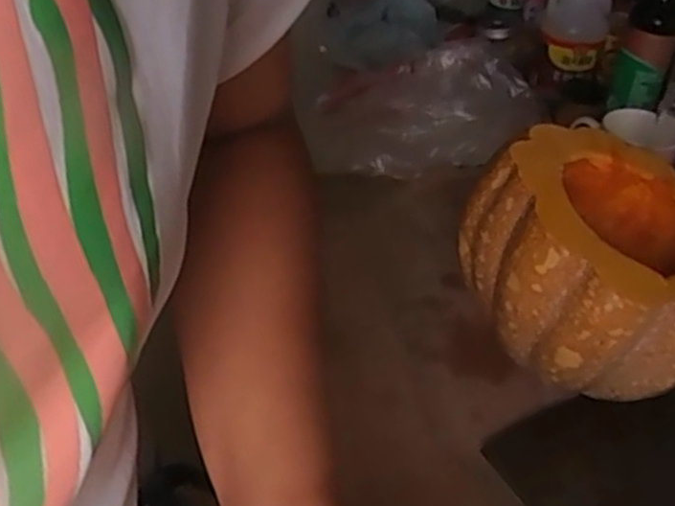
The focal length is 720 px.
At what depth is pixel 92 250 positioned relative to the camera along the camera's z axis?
186 millimetres

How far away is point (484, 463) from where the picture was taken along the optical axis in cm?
48.3

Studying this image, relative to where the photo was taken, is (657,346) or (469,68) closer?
(657,346)

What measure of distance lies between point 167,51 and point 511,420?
0.41 m

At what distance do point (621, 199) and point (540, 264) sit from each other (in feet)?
0.54

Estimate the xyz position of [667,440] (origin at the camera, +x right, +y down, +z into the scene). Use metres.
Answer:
(0.244, 0.138, 0.512)

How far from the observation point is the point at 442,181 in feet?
2.51

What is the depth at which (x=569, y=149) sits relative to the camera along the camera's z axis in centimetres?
51.8

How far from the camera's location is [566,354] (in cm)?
44.6

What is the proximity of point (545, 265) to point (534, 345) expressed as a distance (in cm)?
6.1

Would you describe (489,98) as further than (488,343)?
Yes

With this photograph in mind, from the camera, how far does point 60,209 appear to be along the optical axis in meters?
0.18

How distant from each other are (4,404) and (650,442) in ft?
1.52

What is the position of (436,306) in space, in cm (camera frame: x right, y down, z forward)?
(8.6, 4.6, 62.1)

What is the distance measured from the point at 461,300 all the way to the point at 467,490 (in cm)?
18.8

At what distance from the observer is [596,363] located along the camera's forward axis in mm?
441

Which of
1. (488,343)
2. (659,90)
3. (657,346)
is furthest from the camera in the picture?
(659,90)

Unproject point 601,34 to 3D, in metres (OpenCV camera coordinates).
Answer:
(0.322, -0.266, 0.849)

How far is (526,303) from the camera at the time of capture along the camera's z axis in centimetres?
45.5

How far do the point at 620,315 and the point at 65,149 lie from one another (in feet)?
1.12

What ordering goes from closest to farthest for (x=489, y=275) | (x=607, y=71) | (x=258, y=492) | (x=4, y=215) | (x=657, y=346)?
(x=4, y=215)
(x=258, y=492)
(x=657, y=346)
(x=489, y=275)
(x=607, y=71)

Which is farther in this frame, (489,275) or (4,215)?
(489,275)

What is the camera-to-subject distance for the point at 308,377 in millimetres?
316
